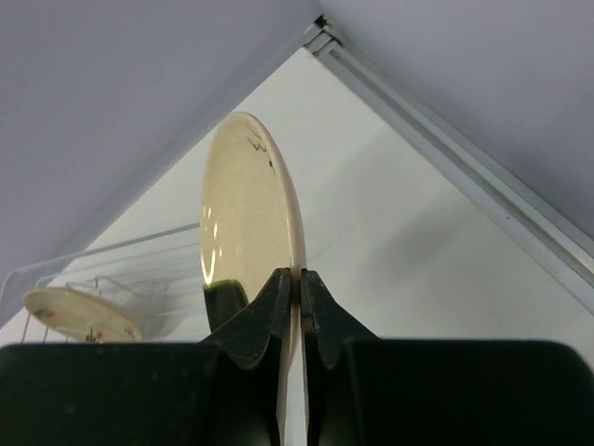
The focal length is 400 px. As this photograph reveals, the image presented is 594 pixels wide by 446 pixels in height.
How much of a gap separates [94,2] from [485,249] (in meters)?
0.517

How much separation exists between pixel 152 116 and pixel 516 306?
54.4 cm

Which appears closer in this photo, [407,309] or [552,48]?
[552,48]

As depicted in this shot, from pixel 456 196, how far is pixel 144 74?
0.446 meters

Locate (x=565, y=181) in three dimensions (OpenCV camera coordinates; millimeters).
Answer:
(232, -36, 339)

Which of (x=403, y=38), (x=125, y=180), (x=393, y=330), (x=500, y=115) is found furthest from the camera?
(x=125, y=180)

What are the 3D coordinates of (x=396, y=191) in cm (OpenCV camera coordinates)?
(11.0, -3.5, 44.0)

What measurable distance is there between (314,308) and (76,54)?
542 millimetres

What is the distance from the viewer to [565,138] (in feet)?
0.975

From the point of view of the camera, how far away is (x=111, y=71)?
530 mm

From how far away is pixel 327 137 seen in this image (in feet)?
1.683

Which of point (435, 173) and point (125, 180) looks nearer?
point (435, 173)

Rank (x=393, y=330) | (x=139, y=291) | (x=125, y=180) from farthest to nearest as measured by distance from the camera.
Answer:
1. (x=125, y=180)
2. (x=139, y=291)
3. (x=393, y=330)

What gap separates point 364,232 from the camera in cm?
44.1

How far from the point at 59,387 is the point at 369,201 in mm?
433

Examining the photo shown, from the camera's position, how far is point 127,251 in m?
0.618

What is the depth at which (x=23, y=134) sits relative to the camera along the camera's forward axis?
532 millimetres

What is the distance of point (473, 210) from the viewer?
39.3cm

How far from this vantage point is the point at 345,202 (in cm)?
46.6

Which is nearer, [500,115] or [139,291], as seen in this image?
[500,115]

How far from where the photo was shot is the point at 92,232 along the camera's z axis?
68.8 centimetres

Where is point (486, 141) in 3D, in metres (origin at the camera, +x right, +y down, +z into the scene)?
(0.201, -0.087, 0.417)

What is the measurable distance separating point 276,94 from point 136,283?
0.348 meters
